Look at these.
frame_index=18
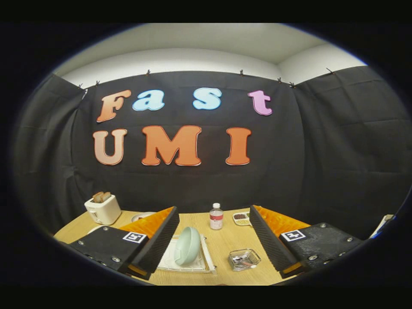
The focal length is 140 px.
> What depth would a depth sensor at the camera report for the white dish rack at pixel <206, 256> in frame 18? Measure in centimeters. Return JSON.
{"answer_cm": 32.3}
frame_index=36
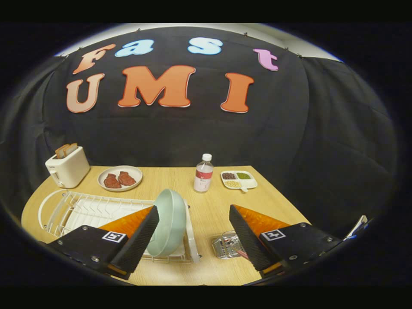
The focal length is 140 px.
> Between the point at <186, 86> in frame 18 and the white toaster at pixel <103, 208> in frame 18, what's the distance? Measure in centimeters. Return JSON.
{"answer_cm": 90.2}
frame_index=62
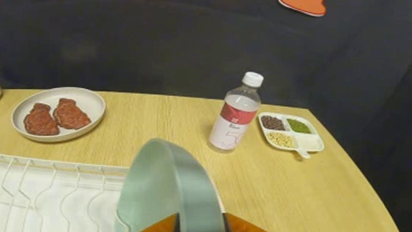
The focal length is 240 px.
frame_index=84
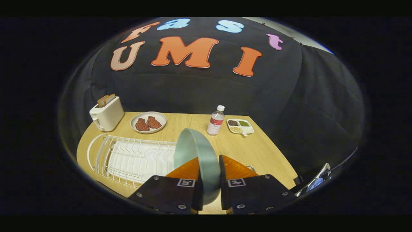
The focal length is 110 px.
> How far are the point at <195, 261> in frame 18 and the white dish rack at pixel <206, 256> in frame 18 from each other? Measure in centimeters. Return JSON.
{"answer_cm": 6.5}
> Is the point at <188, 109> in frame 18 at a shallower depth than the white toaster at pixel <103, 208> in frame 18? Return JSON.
{"answer": false}
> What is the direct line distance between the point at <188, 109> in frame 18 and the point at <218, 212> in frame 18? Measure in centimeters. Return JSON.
{"answer_cm": 64.7}
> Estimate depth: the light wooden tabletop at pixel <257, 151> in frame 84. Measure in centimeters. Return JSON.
{"answer_cm": 46.5}
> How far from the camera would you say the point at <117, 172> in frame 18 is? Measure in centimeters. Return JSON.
{"answer_cm": 75.8}
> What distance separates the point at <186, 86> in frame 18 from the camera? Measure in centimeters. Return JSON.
{"answer_cm": 77.6}
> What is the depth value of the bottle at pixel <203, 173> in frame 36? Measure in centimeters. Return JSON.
{"answer_cm": 47.3}
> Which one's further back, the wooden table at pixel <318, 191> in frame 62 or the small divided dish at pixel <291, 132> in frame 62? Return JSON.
{"answer": "small divided dish"}
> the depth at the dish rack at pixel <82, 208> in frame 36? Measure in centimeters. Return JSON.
{"answer_cm": 30.1}
